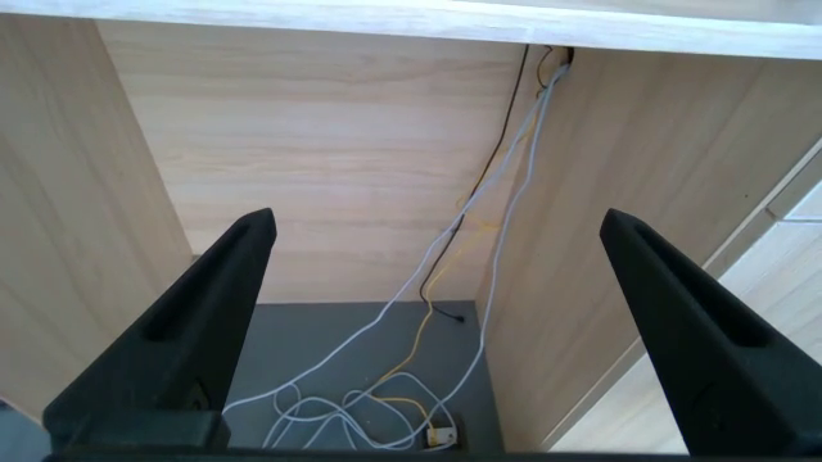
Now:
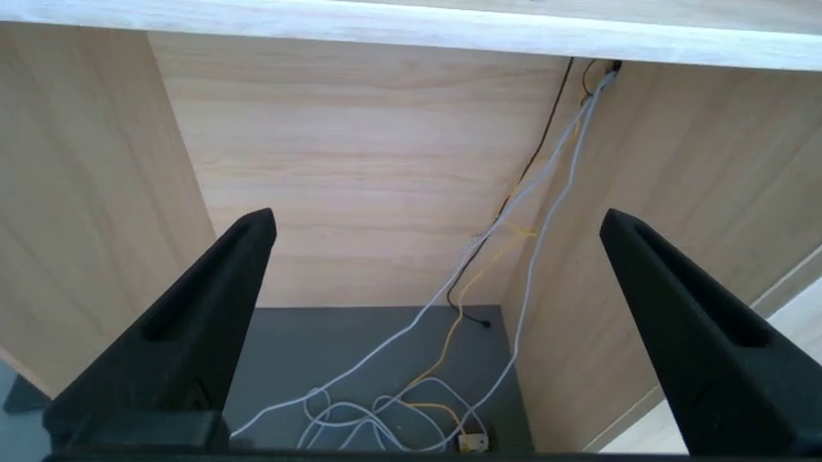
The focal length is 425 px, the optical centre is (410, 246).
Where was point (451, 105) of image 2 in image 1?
[409, 100]
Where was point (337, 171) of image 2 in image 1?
[300, 166]
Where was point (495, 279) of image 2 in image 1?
[467, 274]
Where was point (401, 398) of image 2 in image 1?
[371, 393]
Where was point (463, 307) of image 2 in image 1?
[433, 302]
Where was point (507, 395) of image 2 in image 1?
[476, 389]
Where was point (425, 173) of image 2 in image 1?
[389, 168]
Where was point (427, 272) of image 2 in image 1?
[398, 267]
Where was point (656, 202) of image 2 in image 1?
[603, 192]
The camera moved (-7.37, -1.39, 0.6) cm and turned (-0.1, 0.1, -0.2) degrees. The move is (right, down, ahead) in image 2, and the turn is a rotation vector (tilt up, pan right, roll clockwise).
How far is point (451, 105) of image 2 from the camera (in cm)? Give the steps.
Match in image 1: (409, 100)
Lens distortion: small
With the camera's turn undone = (409, 100) rotated by (0.1, -0.1, 0.2) degrees = (409, 99)
Disparity in x = 409 - 451 = -42 px
Pixels from centre = 409 - 410 = -1 px
Depth = (focal length * move right - pixels from centre * move ahead) / disparity = (425 * (-7.37) - (-1) * 0.6) / (-42) = (-3132.25 - (-0.6)) / (-42) = -3131.65 / (-42) = 74.6 cm
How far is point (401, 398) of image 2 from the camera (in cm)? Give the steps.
Match in image 1: (371, 393)
Lens distortion: small
With the camera's turn undone = (371, 393) rotated by (0.1, -0.1, 0.2) degrees = (370, 392)
Disparity in x = 370 - 401 = -31 px
Pixels from centre = 370 - 410 = -40 px
Depth = (focal length * move right - pixels from centre * move ahead) / disparity = (425 * (-7.37) - (-40) * 0.6) / (-31) = (-3132.25 - (-24)) / (-31) = -3108.25 / (-31) = 100.3 cm
